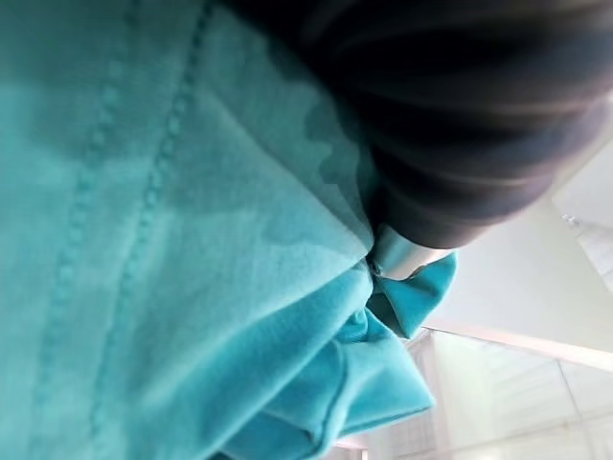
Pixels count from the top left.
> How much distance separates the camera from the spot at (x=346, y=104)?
69 millimeters
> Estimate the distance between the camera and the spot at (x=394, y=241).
86 millimeters
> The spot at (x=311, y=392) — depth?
83 millimeters
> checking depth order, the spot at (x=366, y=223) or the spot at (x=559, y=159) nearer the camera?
The spot at (x=559, y=159)
